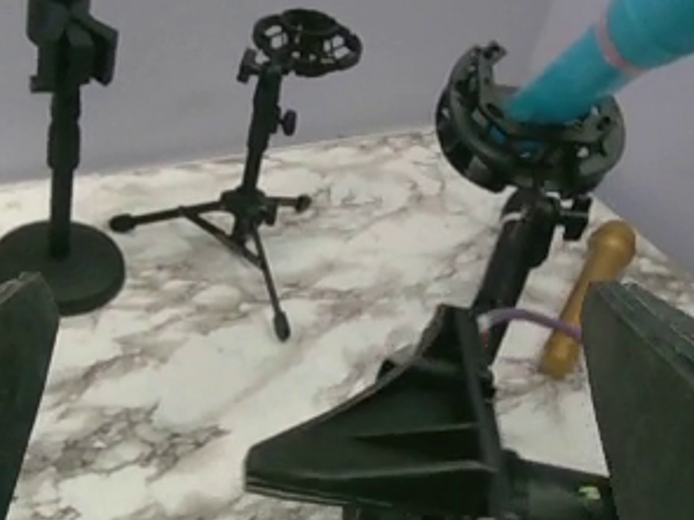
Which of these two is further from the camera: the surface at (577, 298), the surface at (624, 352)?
surface at (577, 298)

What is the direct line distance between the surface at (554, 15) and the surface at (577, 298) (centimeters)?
42.5

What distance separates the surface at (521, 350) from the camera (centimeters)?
82.6

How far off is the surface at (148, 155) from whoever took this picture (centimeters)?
92.0

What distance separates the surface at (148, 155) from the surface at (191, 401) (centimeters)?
31.7

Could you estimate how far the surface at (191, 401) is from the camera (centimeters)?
69.7

